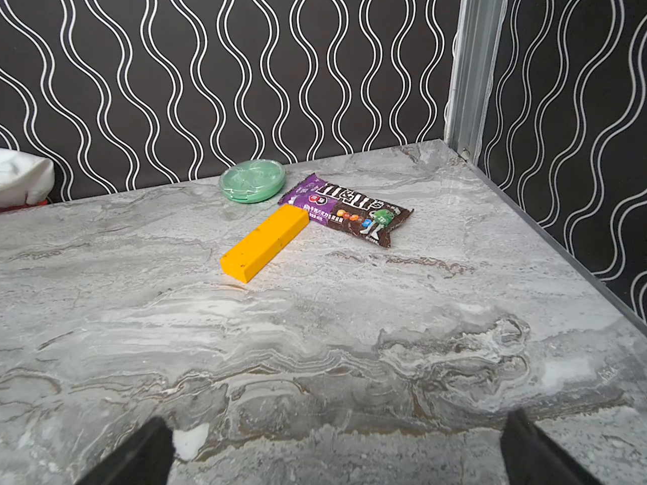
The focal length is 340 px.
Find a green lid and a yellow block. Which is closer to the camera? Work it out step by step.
Green lid: pixel (251, 181), depth ≈ 37.6 cm
Yellow block: pixel (241, 262), depth ≈ 28.2 cm
Depths: 28.2 < 37.6
Closer: yellow block
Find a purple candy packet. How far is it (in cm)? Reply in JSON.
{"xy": [342, 208], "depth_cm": 32.5}
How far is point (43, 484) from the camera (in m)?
0.182
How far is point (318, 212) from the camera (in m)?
0.330
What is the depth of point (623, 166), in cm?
28.0
